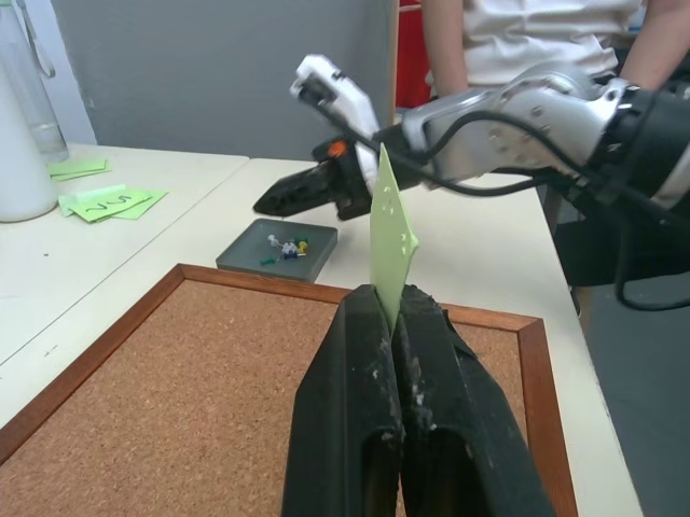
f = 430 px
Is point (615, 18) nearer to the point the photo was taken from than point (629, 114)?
no
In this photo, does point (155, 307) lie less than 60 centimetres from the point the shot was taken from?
yes
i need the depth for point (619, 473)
21.2 centimetres
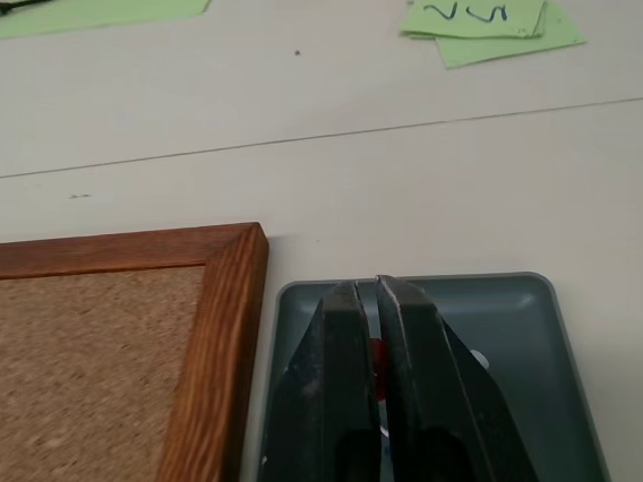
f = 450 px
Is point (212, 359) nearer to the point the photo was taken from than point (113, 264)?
yes
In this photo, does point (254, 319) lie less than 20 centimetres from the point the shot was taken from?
yes
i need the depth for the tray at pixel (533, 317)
14.8 centimetres
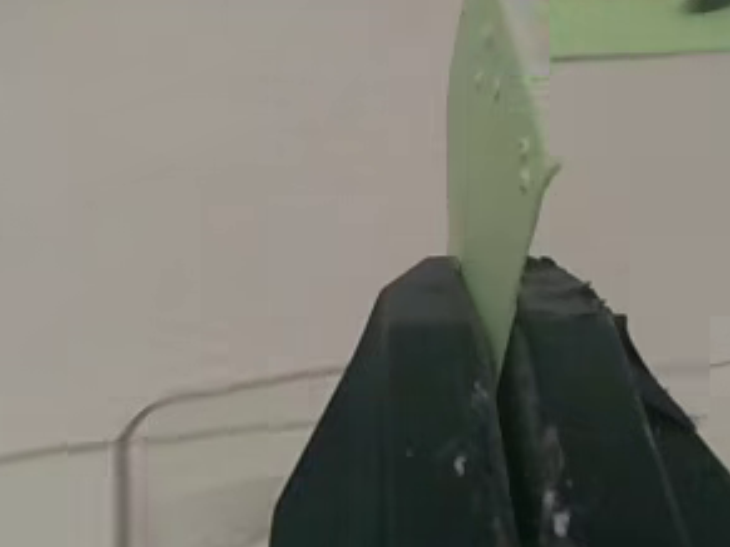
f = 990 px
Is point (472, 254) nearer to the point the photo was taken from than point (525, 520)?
no
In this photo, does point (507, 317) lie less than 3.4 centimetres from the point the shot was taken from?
no
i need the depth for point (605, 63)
44.8 centimetres
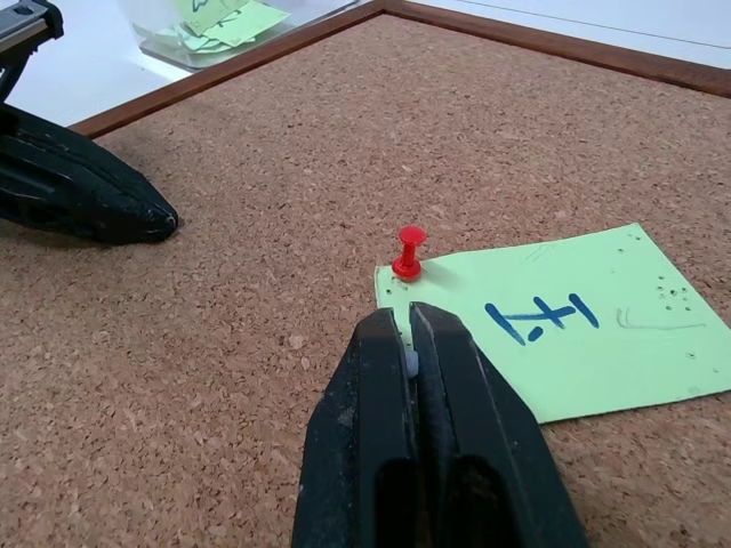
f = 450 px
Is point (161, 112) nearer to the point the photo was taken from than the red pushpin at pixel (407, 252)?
no
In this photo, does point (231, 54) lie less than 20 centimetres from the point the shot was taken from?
no
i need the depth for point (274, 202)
15.2 centimetres
